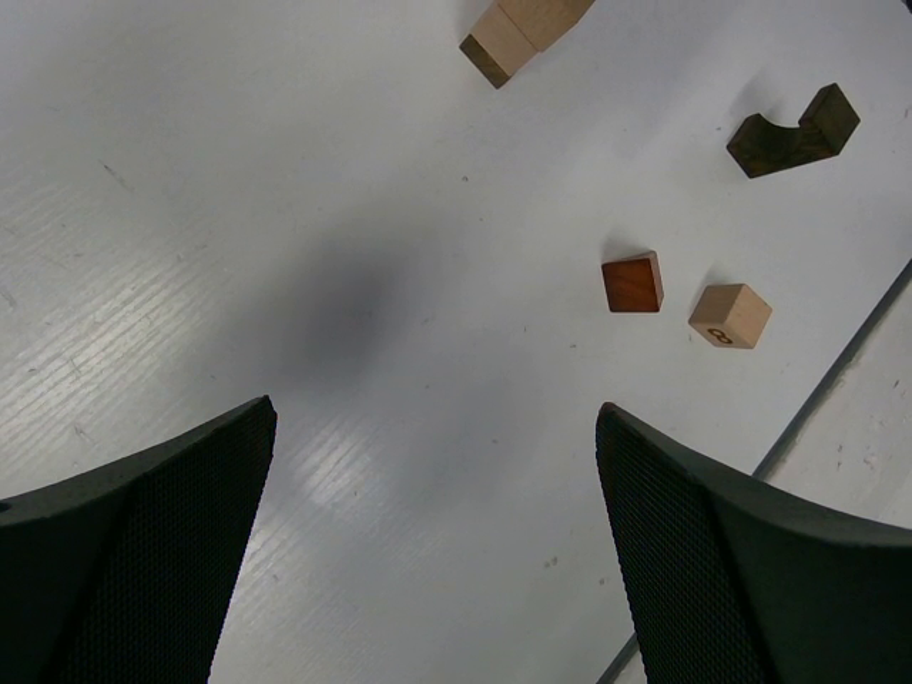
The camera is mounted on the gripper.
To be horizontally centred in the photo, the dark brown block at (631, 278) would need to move left.
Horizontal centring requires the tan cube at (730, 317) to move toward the left.
